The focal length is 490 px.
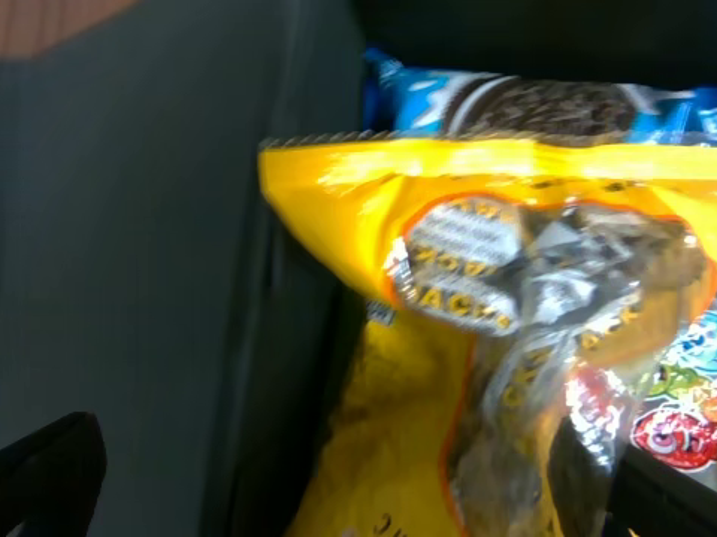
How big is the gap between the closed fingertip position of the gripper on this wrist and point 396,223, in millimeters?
47

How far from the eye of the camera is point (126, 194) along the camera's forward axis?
0.201m

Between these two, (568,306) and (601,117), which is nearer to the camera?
(568,306)

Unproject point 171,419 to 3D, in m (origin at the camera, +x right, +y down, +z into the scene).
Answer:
(-0.077, 0.062, 0.193)

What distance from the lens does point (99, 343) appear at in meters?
0.201

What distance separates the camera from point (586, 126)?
12.3 cm

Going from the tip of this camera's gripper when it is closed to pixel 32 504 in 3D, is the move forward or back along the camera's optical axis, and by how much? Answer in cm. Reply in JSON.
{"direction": "back", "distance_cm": 2.4}

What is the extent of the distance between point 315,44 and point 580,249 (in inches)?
2.95

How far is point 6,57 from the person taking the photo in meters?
0.218

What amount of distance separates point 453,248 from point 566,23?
0.066 m

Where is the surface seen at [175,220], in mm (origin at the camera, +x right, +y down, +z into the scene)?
(-76, -20, 195)

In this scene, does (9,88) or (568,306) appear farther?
(9,88)

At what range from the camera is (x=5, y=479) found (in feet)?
0.211

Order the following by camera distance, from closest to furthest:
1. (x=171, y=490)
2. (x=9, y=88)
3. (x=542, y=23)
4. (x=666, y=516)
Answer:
(x=666, y=516), (x=542, y=23), (x=171, y=490), (x=9, y=88)

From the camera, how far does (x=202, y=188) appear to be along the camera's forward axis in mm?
193

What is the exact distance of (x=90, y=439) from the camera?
0.290 ft

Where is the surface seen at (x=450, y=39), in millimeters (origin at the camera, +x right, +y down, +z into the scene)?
(25, -63, 135)

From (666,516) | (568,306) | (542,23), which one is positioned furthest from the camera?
(542,23)

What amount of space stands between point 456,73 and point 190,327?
0.444ft

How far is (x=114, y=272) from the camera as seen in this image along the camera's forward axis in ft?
0.658

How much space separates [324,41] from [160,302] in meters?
0.128

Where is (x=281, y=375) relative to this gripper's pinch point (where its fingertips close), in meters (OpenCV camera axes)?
(-0.011, -0.007, 0.027)

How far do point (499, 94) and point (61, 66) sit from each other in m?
0.196

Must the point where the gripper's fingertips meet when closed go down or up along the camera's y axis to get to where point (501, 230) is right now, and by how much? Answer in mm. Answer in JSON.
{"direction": "up", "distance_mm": 42}

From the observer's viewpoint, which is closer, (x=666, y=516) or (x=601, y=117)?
(x=666, y=516)

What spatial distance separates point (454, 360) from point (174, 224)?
13.7 centimetres

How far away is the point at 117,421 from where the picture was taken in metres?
0.198
